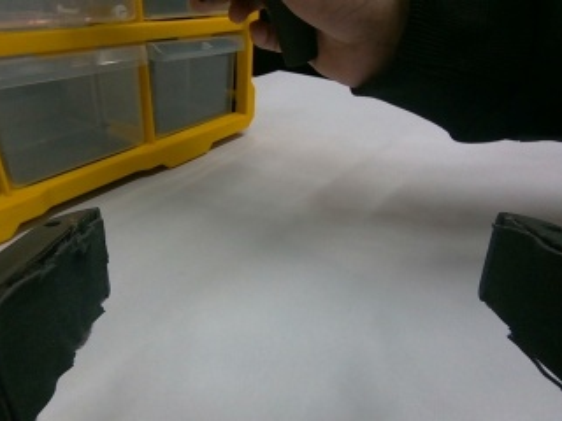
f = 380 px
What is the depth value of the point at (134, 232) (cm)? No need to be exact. about 26 cm
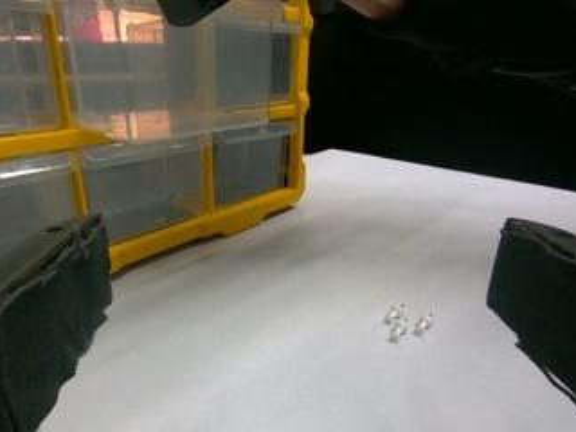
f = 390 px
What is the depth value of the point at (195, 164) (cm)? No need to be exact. about 35 cm
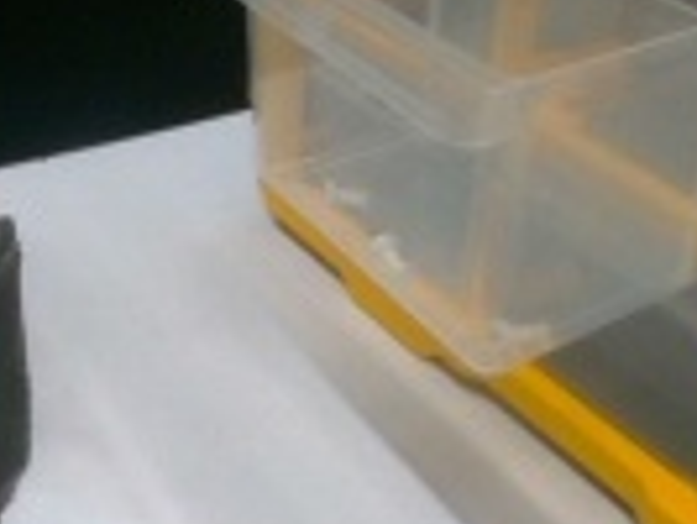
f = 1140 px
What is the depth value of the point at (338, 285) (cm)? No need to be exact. about 50 cm
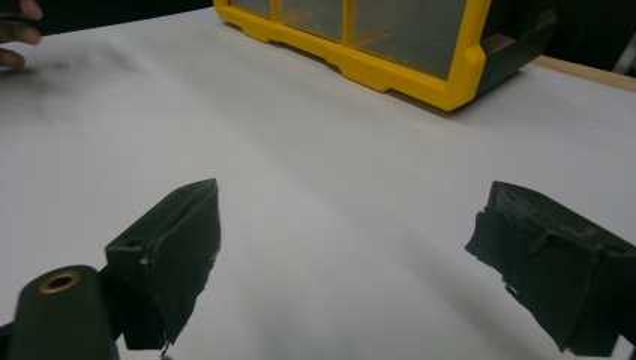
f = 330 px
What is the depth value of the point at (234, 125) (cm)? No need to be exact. about 27 cm
